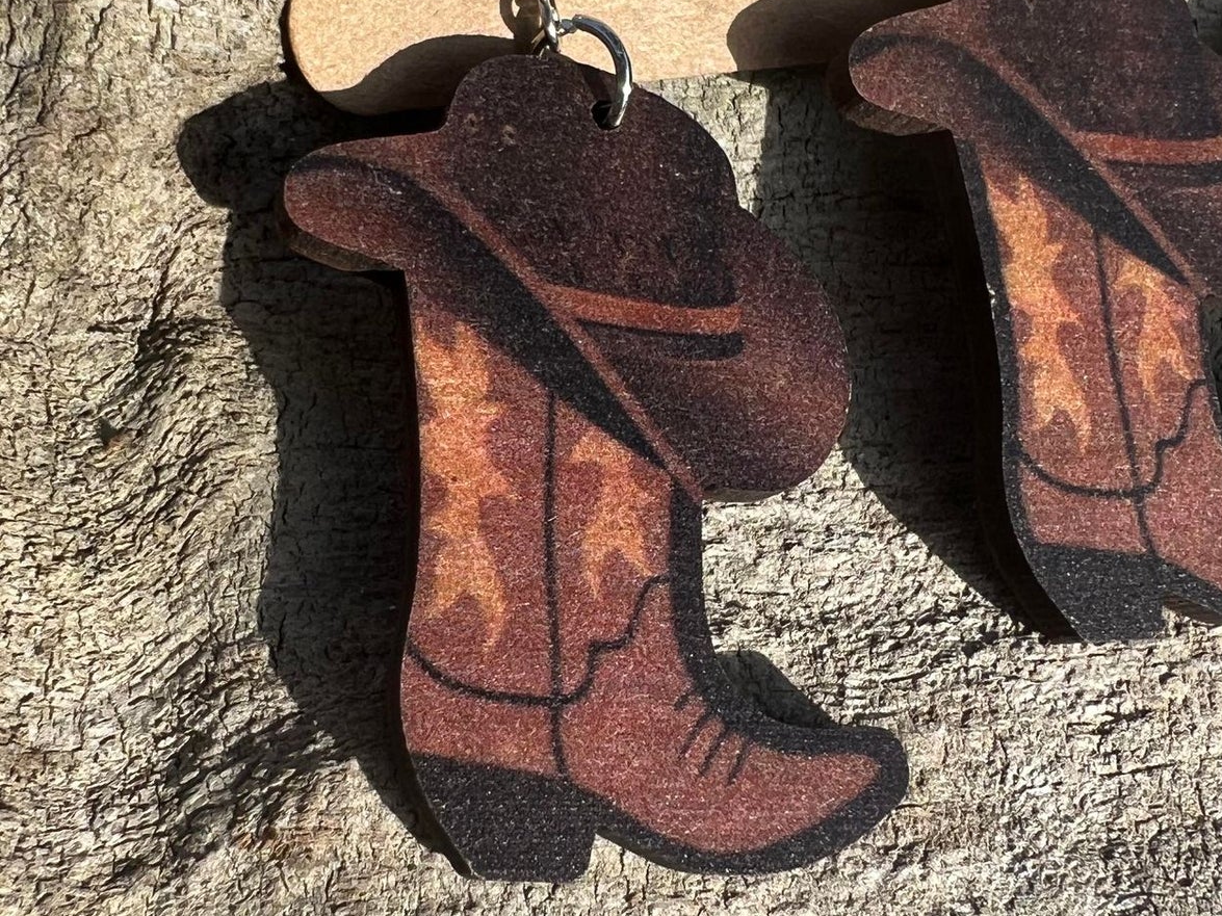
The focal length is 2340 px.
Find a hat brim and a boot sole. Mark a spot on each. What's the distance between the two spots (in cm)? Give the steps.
Hat brim: pixel (629, 365), depth ~ 11.7 cm
Boot sole: pixel (573, 817), depth ~ 11.2 cm
Gap across the image ~ 2.2 cm
Depth gap = 11.7 - 11.2 = 0.5 cm
Total distance = sqrt(gap across the image**2 + depth gap**2) = sqrt(2.2**2 + 0.5**2) = 2.3 cm
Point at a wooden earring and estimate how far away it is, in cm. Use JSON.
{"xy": [590, 454], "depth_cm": 11.6}
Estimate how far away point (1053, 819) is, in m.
0.12
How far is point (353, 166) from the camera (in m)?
0.11
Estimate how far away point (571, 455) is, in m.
0.12
